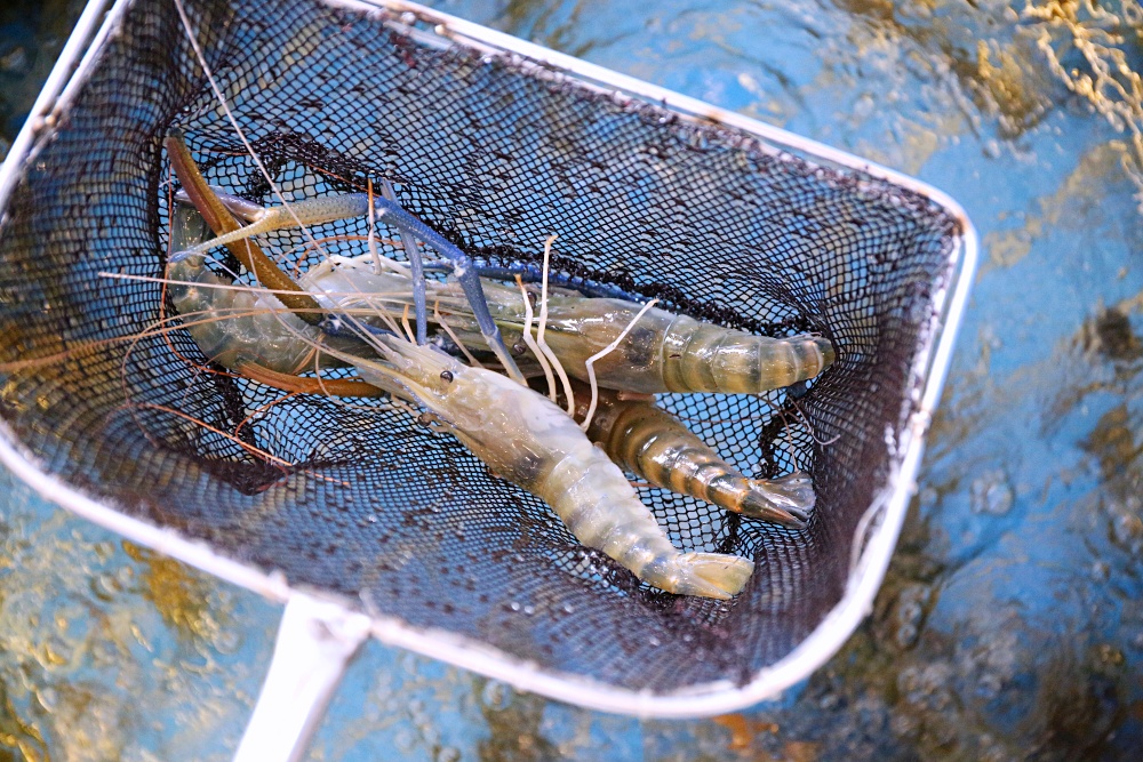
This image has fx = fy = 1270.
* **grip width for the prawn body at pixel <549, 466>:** 30 millimetres.
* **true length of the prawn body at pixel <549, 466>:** 165 millimetres.
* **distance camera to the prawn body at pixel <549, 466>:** 478 millimetres.
